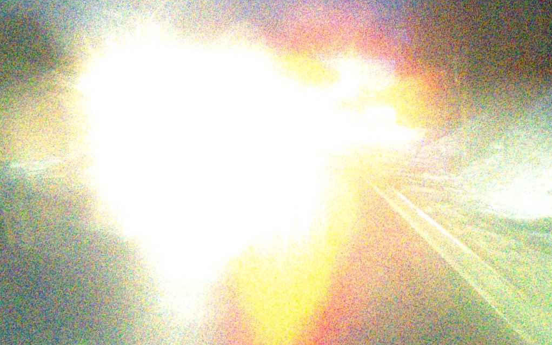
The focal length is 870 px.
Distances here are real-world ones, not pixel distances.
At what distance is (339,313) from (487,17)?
21.0 meters

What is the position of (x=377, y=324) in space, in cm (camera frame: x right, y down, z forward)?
(75, 106, 649)

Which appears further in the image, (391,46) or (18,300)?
(391,46)

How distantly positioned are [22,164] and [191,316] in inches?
701

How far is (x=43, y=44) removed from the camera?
1744 inches

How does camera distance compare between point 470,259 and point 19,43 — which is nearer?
point 470,259

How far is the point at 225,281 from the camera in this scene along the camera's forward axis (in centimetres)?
820

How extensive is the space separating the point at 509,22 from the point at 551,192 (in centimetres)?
1157

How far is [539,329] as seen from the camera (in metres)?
6.23

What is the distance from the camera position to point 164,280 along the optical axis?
321 inches

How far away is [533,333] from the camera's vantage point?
6201mm

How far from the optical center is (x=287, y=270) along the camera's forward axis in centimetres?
852

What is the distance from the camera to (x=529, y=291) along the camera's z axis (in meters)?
7.20

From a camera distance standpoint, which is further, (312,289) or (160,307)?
(312,289)

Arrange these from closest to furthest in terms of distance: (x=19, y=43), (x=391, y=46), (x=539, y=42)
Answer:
(x=539, y=42), (x=391, y=46), (x=19, y=43)

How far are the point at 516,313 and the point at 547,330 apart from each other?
55 cm

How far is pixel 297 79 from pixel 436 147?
10145 millimetres

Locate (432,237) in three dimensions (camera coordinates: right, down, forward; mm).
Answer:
(1908, 755, 10628)

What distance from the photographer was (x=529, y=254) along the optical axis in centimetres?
894

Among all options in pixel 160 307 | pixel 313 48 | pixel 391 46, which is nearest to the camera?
pixel 160 307

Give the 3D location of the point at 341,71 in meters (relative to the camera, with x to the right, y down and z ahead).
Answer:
(3.00, -4.41, 39.69)

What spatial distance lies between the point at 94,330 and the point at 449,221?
6.33 meters

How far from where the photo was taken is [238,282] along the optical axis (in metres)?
8.22
